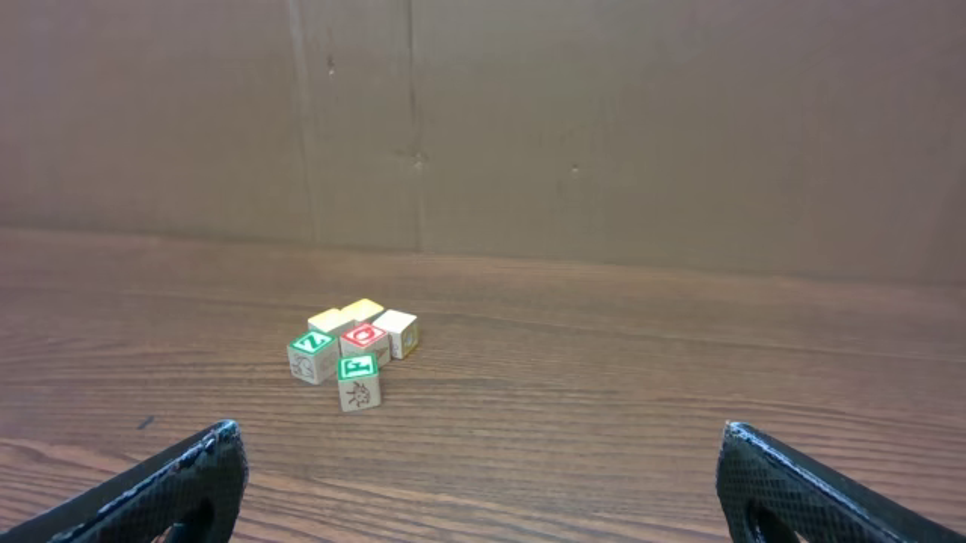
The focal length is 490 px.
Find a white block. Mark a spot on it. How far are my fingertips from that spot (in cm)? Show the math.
Where the fingertips would meet: pixel (477, 449), depth ≈ 9.5 cm
White block: pixel (313, 349), depth ≈ 39.5 cm
Ahead = object depth - fingertip depth = 39.5 - 9.5 = 30.0 cm
Right of the fingertips ≈ -13.4 cm
Down from the fingertips ≈ 3.0 cm
Straight-line distance = √(ahead² + right² + down²) = √(30.0² + (-13.4)² + 3.0²) = 33.0 cm
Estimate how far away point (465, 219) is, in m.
0.62
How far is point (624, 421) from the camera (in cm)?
36.2
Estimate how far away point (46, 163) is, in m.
0.70
